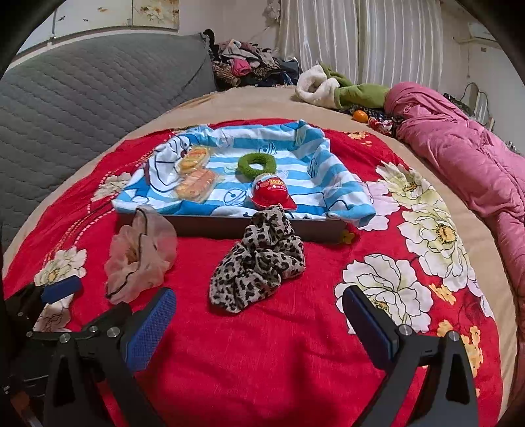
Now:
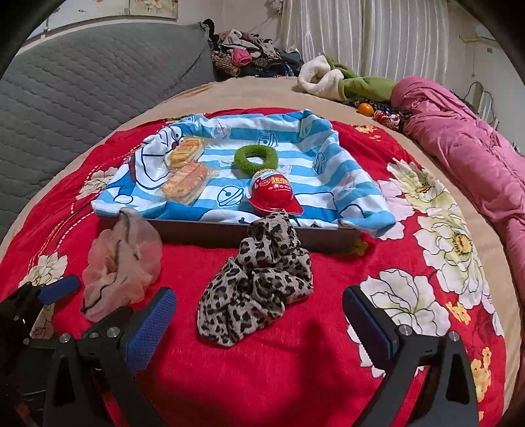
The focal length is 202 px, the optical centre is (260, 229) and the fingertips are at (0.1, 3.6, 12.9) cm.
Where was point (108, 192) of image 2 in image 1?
[126, 193]
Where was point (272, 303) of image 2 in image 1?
[271, 275]
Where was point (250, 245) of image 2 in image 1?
[252, 230]
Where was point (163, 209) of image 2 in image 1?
[178, 207]
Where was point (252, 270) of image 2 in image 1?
[255, 250]
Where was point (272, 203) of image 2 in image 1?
[271, 201]
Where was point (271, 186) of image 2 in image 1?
[269, 187]
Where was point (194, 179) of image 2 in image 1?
[203, 183]
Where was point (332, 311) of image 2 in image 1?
[323, 287]
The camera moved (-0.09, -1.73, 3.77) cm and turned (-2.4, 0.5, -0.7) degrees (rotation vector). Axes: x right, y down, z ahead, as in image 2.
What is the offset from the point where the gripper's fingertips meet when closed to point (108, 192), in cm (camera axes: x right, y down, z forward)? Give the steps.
Same point in image 1: (126, 193)
Lens distortion: too large to triangulate
Depth ~ 20.7 cm
Right of the camera ~ -20.0 cm
Down from the camera ~ -4.9 cm
Offset = (right, down, depth) - fingertips = (-20.0, -4.9, 20.7) - (0.1, 3.6, 12.9) = (-20.1, -8.5, 7.8) cm
Between the fingers? no
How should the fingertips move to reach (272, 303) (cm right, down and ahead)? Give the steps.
Same point in image 1: (271, 275)
Lens distortion: small
With the camera's turn undone = (271, 275) rotated by (2.4, -0.5, 0.7) degrees = (269, 266)
Parallax in y = 266 - 303 = -37 px
Pixels from centre = 266 - 229 = 37 px
Depth = (focal length * move down - pixels from centre * move ahead) / parallax = (202 * (-1.73) - 37 * 3.77) / (-37) = (-349.46 - 139.49) / (-37) = -488.95 / (-37) = 13.2 cm
Right of the camera ~ 0.8 cm
Down from the camera ~ 5.0 cm
Offset = (right, down, depth) - fingertips = (0.8, 5.0, 13.2) - (0.1, 3.6, 12.9) = (0.7, 1.4, 0.3) cm
Between the fingers? maybe
